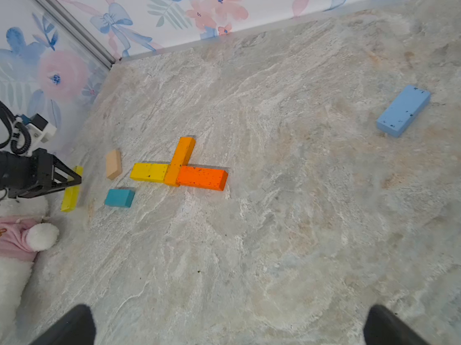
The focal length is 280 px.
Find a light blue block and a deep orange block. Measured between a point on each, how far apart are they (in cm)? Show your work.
Light blue block: pixel (394, 121), depth ≈ 34.7 cm
Deep orange block: pixel (203, 178), depth ≈ 44.7 cm
Offset across the image ≈ 25.8 cm
Depth offset = 44.7 - 34.7 = 10.0 cm
Straight-line distance = √(offset across the image² + depth offset²) = √(25.8² + 10.0²) = 27.7 cm
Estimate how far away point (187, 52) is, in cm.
66.4
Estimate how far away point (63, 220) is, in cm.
59.3
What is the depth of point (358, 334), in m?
0.282
